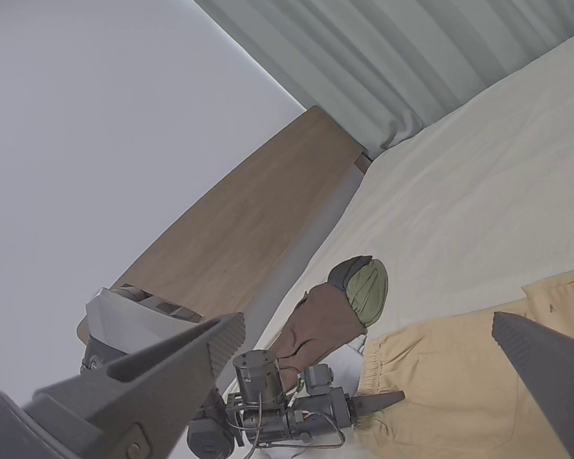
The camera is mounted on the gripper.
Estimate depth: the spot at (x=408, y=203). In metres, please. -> The camera is separated from the spot at (x=408, y=203) by 0.74 m.
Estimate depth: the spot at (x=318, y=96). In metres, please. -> The camera is separated from the spot at (x=318, y=96) by 1.35 m.
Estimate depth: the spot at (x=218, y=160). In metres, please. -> The camera is separated from the spot at (x=218, y=160) by 1.23 m.
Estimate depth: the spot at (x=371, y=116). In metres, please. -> The camera is separated from the spot at (x=371, y=116) by 1.28 m.
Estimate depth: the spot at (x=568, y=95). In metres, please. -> The camera is separated from the spot at (x=568, y=95) by 0.35 m.
